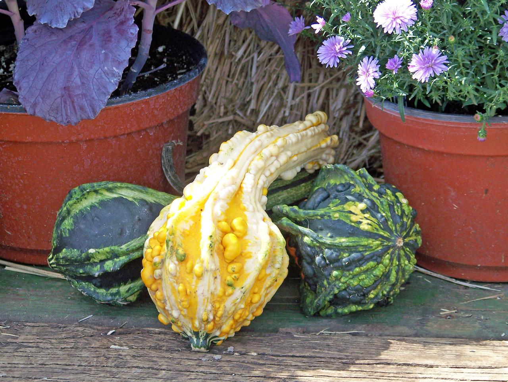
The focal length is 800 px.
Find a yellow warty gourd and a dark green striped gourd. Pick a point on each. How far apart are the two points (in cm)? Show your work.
Yellow warty gourd: at (228, 233), depth ≈ 62.5 cm
Dark green striped gourd: at (123, 234), depth ≈ 66.3 cm
Difference across the image ≈ 8.9 cm
Depth difference = 66.3 - 62.5 = 3.8 cm
Straight-line distance = √(difference across the image² + depth difference²) = √(8.9² + 3.8²) = 9.7 cm
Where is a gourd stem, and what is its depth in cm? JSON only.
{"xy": [171, 166], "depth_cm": 75.6}
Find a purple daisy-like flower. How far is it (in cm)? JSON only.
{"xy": [428, 64], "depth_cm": 59.4}
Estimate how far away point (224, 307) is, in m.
0.619
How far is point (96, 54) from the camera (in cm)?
65.5
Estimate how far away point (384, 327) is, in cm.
66.4
